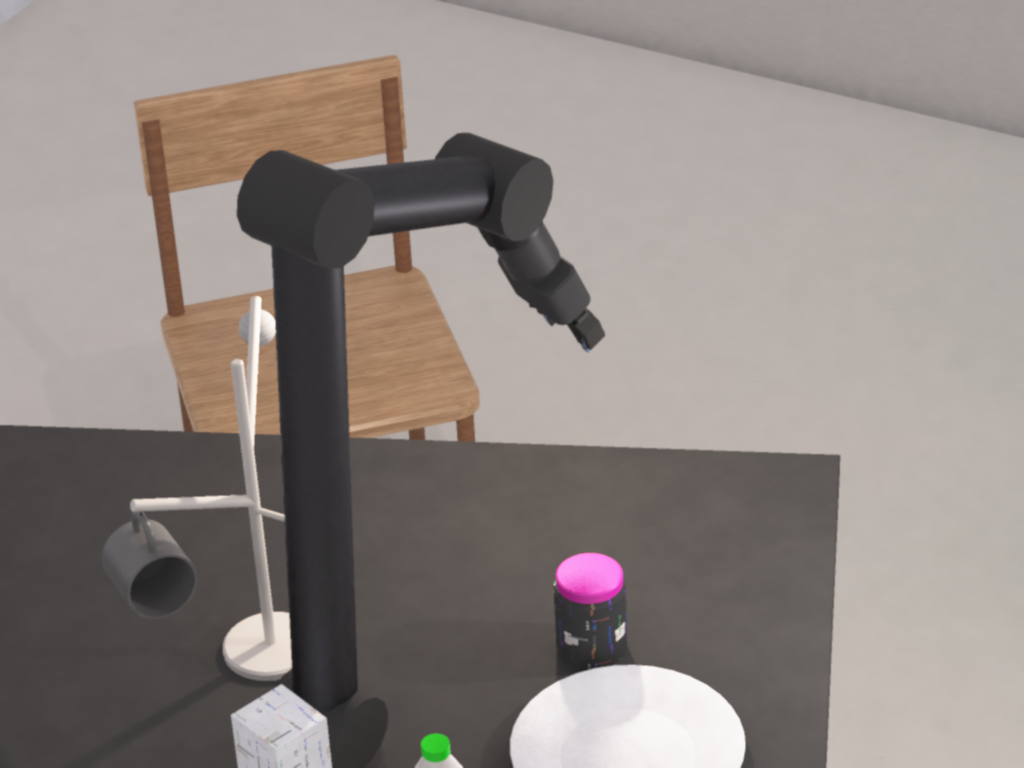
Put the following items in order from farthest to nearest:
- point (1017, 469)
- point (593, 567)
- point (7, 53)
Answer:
point (7, 53) → point (1017, 469) → point (593, 567)

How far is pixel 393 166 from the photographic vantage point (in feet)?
9.804

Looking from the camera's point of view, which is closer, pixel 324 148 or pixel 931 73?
pixel 324 148

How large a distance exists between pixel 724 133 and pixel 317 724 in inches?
124.23

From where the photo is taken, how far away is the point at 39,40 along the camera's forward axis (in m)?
6.484

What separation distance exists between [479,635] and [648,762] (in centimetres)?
29.7

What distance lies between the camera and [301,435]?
9.801 feet

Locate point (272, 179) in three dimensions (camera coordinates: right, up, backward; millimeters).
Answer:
(-231, 197, -2857)

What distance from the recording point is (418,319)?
4.738 meters

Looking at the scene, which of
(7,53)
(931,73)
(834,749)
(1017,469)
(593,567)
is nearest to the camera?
(593,567)

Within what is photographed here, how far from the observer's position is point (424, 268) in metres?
5.688

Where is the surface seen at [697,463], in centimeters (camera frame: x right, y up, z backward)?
(23.3, -10.0, -372.2)

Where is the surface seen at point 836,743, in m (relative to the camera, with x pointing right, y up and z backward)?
(0.501, -0.555, -4.567)

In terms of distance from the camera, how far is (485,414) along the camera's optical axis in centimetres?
529.7

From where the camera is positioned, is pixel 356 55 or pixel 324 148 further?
pixel 356 55

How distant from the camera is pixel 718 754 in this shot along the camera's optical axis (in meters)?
3.274

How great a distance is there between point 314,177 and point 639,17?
3529 millimetres

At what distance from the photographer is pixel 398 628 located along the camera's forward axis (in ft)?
11.450

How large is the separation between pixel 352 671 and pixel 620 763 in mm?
331

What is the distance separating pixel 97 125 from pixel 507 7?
3.099ft

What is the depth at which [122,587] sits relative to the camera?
3278 mm

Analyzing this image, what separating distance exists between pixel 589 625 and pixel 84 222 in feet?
8.992
